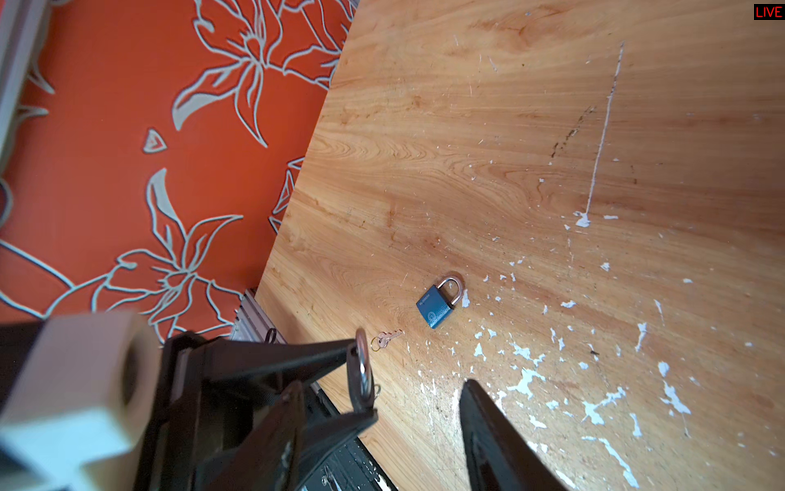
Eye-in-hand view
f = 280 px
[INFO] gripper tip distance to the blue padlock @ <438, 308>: 248 mm
